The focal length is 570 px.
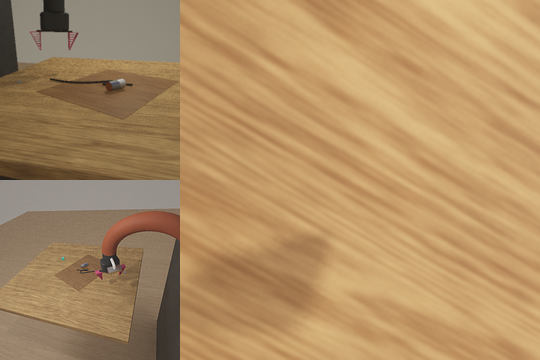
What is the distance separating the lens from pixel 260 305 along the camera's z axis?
0.214 m

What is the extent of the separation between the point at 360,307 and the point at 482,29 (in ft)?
0.354

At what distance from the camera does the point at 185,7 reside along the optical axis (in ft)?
0.554

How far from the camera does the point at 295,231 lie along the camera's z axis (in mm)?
201

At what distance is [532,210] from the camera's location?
200 millimetres

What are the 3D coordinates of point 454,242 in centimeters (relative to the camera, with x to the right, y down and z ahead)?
(3.3, 2.2, 20.5)

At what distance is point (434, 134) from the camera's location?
188mm

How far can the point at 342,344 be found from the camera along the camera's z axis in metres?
0.223

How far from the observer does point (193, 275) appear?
0.683 feet

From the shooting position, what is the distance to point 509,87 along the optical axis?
182mm

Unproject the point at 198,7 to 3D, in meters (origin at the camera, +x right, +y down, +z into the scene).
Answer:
(-0.048, -0.051, 0.169)

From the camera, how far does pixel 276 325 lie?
218mm

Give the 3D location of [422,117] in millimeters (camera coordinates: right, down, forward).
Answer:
(20, -20, 185)
